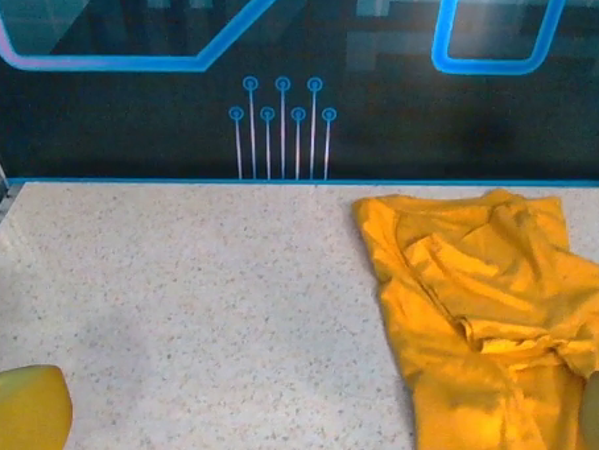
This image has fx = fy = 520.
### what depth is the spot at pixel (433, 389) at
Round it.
44 cm

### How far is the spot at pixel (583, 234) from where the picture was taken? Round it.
59 cm

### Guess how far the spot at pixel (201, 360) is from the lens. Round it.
47 cm

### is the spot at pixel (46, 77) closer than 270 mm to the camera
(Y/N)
N

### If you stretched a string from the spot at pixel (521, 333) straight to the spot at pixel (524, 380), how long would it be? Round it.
4 cm

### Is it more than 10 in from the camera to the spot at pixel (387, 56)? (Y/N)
Y

